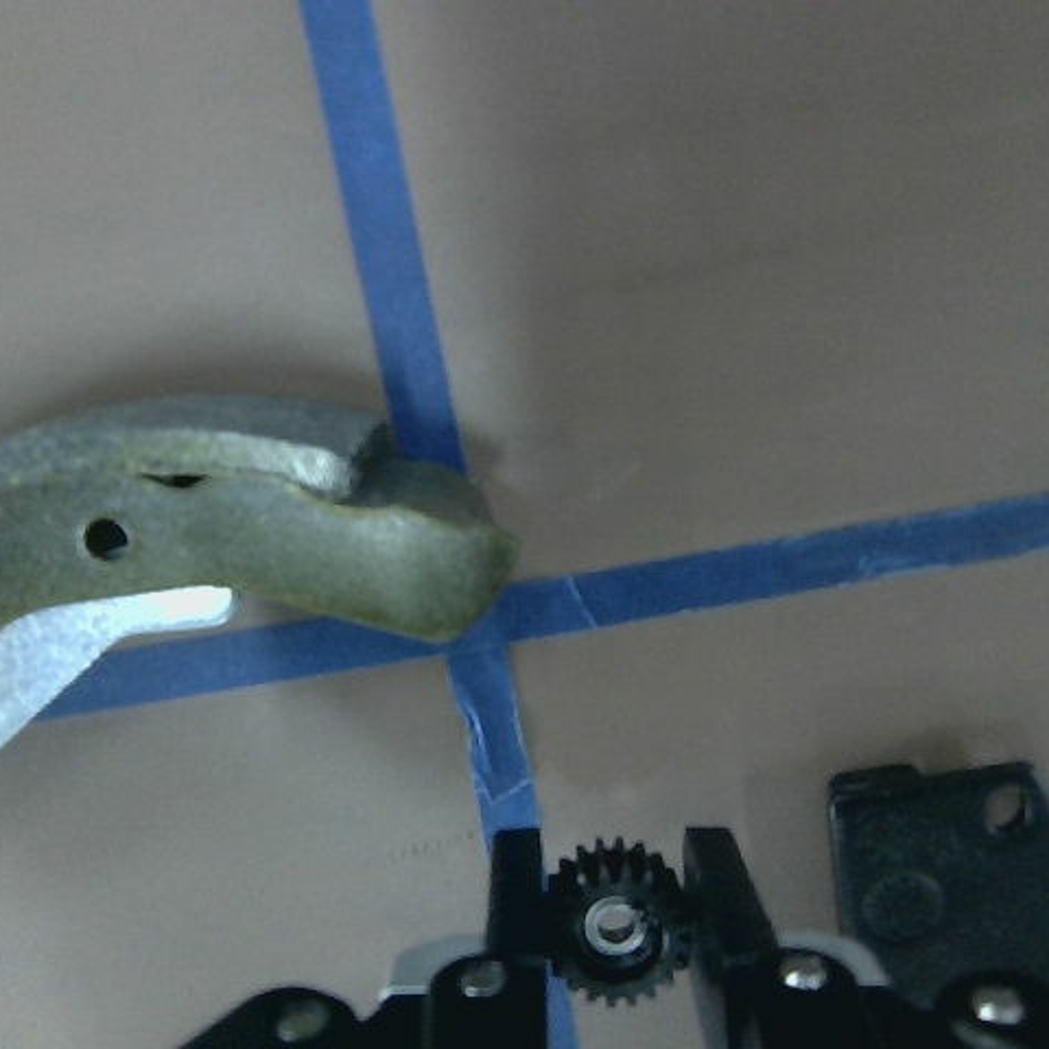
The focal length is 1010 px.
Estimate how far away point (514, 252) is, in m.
0.153
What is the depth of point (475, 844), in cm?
17.9
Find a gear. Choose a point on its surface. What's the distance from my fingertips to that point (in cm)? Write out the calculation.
Where the fingertips would meet: at (611, 892), depth ≈ 16.0 cm
Gear: at (617, 897), depth ≈ 13.6 cm
Forward = object depth - fingertip depth = 13.6 - 16.0 = -2.4 cm
Right of the fingertips ≈ -0.1 cm
Down from the fingertips ≈ -0.8 cm
Straight-line distance = √(forward² + right² + down²) = √((-2.4)² + (-0.1)² + (-0.8)²) = 2.5 cm
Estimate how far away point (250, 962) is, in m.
0.184
